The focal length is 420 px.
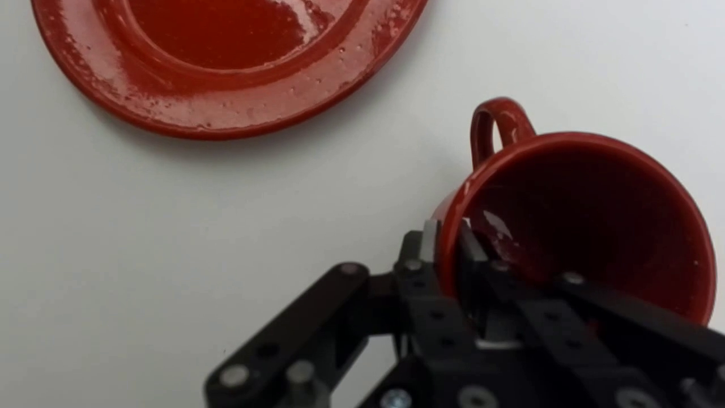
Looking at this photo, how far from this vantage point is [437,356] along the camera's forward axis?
0.09 metres

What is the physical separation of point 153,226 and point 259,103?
0.10 m

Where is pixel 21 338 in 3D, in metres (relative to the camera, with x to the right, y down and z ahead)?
(-0.209, 0.081, 0.255)

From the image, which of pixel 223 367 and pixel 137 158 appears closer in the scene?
pixel 223 367

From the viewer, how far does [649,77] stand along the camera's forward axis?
231 millimetres

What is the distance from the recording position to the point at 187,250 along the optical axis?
0.25 m

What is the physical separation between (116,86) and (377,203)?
0.569 feet

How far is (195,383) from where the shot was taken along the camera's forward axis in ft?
0.78

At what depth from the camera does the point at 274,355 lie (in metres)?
0.09

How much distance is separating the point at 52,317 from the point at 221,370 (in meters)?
0.24

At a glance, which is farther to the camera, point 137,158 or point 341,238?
point 137,158

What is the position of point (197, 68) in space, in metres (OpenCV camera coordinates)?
(-0.103, -0.085, 0.259)

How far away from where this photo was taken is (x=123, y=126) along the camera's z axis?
26.6 centimetres

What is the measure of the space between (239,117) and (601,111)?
0.20 metres

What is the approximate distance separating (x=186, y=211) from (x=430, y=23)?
0.19m

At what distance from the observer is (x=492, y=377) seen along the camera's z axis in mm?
78

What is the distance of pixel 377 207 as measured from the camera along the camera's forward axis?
240 mm

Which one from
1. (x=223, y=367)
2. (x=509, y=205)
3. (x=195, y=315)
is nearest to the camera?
(x=223, y=367)

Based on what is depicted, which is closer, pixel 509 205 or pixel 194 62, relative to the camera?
pixel 509 205

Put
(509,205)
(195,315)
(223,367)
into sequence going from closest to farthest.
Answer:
(223,367), (509,205), (195,315)

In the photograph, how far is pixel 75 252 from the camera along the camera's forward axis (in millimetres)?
258

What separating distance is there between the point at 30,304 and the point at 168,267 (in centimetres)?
9.2

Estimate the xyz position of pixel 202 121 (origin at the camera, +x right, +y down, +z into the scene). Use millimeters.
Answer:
(-94, -49, 243)
